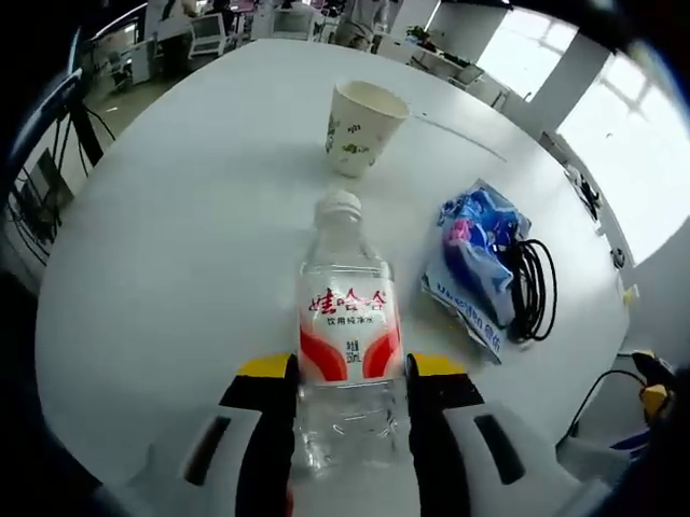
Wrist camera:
The white table @ (183, 237) — depth?
144 mm
The paper cup @ (361, 127) — depth?
161 mm
The blue snack packet @ (473, 259) — depth?
165 mm
The point at (364, 267) — depth?
108 mm
